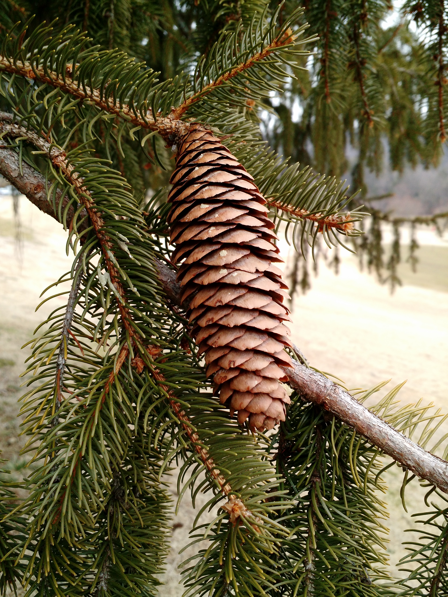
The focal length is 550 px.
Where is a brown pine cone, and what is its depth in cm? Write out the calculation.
Pixel: (230, 279)
Edges: (196, 128), (263, 429)
Apparent size = √((263 - 196)² + (429 - 128)²) = 308 px
True size ≈ 12.5 cm
Distance = focal length · true size / apparent size = 550 · 12.5 / 308 = 22.3 cm
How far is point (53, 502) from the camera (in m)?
0.20
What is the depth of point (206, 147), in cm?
24.1
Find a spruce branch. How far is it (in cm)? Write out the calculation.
Pixel: (237, 70)
Edges: (171, 114), (293, 33)
Apparent size = √((293 - 171)² + (114 - 33)²) = 146 px
True size ≈ 6.4 cm
Distance = focal length · true size / apparent size = 550 · 6.4 / 146 = 24.1 cm
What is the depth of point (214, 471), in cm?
20.9
